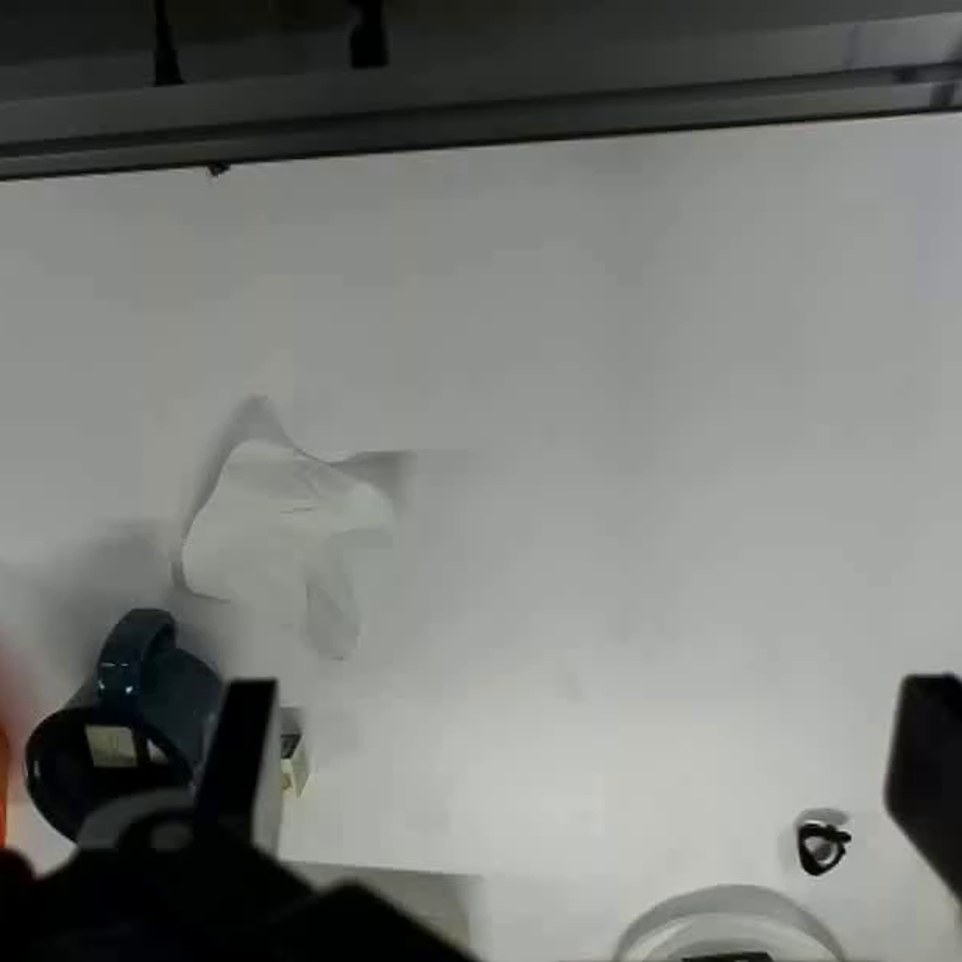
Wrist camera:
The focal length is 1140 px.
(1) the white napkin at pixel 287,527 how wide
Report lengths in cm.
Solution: ~9.9 cm.
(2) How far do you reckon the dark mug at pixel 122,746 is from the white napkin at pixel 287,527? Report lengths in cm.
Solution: ~17.2 cm.
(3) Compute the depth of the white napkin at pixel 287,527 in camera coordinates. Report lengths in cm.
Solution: ~67.1 cm.
